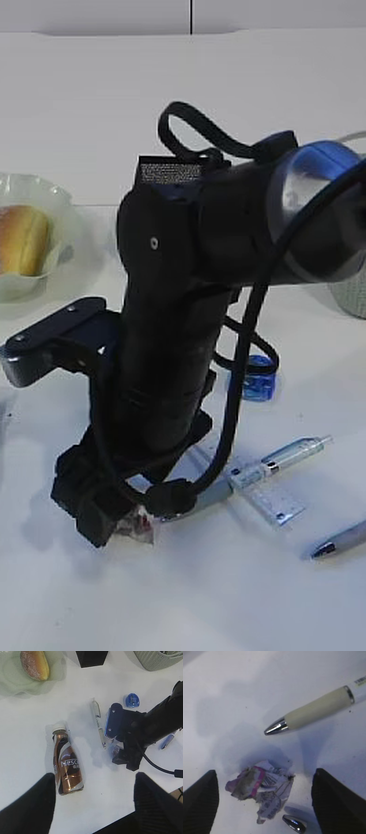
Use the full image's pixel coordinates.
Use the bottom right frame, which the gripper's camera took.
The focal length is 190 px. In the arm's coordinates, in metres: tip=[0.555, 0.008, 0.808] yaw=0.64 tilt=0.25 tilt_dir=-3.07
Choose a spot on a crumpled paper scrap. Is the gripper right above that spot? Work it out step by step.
Crumpled paper scrap: at (259, 788)
Where the gripper would land: (263, 774)
Offset right in the picture ≈ -0.001 m
Offset up in the picture ≈ -0.003 m
Picture right, in the arm's axes = (cos(yaw), sin(yaw)) = (cos(0.64), sin(0.64)) = (0.802, 0.597)
Picture up, in the arm's axes = (-sin(yaw), cos(yaw)) = (-0.597, 0.802)
Move = offset right * picture right + offset up * picture up = -0.001 * (0.802, 0.597) + (-0.003) * (-0.597, 0.802) = (0.001, -0.003) m
New position = tip + move = (0.555, 0.008) + (0.001, -0.003) = (0.556, 0.005) m
Length of the move = sqrt(0.001^2 + (-0.003)^2) = 0.003 m
Lined up (within 0.02 m)? 0.003 < 0.02, so yes
